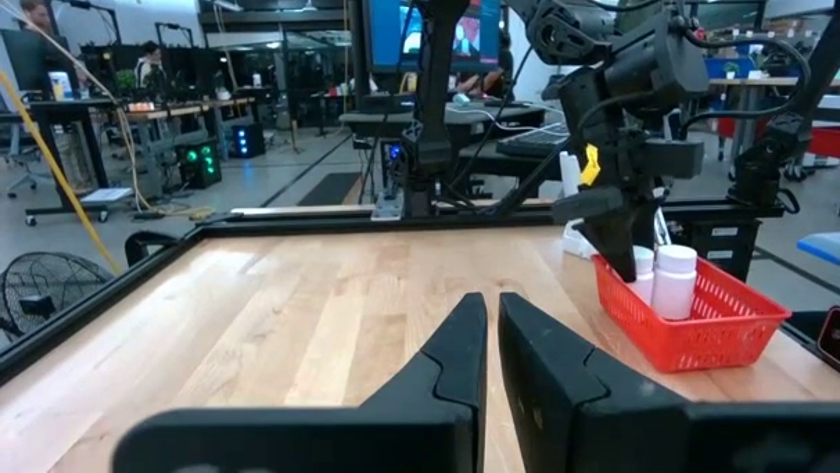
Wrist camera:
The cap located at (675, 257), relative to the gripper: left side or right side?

right

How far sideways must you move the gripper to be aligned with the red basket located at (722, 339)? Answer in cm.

21.6 right

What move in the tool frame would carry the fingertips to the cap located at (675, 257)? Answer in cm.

21.2 right, 12.1 down, 30.5 forward

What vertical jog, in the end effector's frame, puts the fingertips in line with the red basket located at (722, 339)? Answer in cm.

15.5 down

